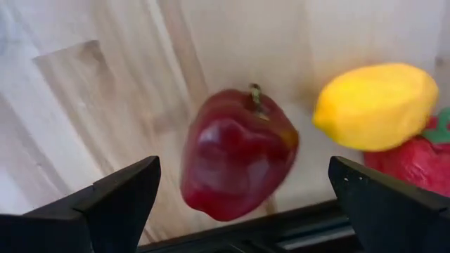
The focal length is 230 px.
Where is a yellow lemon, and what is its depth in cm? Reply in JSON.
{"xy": [377, 100], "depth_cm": 12.8}
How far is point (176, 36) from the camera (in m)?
0.142
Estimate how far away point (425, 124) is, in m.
0.136
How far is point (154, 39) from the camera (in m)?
0.142
